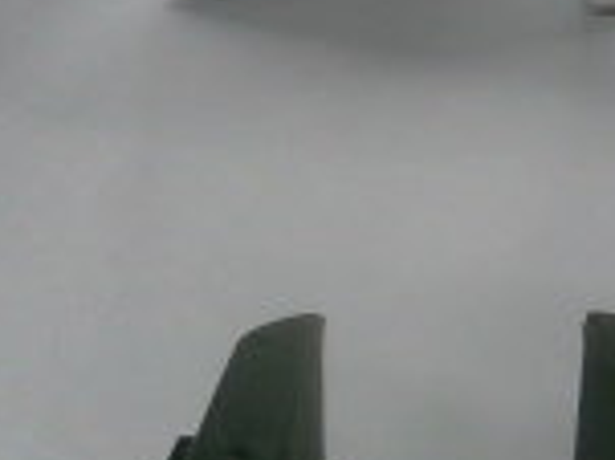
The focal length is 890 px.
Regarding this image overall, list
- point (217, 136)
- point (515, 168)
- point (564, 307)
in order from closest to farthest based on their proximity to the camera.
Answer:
point (564, 307)
point (515, 168)
point (217, 136)

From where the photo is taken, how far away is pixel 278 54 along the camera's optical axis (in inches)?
9.74

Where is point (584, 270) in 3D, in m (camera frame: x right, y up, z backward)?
(0.053, -0.008, -0.165)

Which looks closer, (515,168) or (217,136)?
(515,168)

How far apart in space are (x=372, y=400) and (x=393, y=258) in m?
0.035

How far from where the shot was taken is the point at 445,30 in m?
0.236

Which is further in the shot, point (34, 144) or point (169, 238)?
point (34, 144)

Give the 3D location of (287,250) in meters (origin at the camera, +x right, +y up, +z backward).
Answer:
(-0.004, -0.005, -0.191)

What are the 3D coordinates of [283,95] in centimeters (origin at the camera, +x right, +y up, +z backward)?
(-0.6, 3.4, -23.2)

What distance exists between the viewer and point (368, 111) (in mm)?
218

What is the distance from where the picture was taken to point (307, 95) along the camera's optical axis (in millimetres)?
230

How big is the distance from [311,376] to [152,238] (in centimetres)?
11.9

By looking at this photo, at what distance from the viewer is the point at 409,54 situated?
232 mm

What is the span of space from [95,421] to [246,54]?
0.394ft

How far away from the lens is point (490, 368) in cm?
15.5

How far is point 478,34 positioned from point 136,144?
9.2cm

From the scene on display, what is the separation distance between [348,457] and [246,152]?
9.3 cm

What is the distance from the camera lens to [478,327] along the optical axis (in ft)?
0.532

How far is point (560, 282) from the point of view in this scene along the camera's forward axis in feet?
0.541

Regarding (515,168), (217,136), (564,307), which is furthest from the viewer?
(217,136)

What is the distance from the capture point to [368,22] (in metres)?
0.247

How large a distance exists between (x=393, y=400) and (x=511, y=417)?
2.1 centimetres

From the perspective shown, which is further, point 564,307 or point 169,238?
point 169,238
